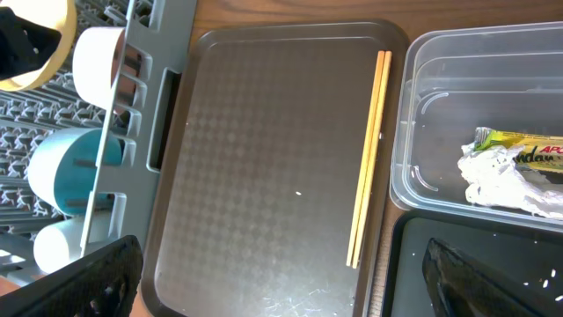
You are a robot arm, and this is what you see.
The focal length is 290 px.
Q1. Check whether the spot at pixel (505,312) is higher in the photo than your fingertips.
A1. No

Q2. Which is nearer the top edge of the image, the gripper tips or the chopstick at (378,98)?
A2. The chopstick at (378,98)

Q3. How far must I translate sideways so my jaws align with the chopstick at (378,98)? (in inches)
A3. Right 4.3 inches

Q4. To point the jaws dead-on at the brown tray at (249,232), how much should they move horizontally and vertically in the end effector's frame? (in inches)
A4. Left 1.5 inches / down 6.3 inches

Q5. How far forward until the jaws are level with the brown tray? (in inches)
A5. 8.2 inches

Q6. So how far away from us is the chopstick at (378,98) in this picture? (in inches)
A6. 12.4 inches

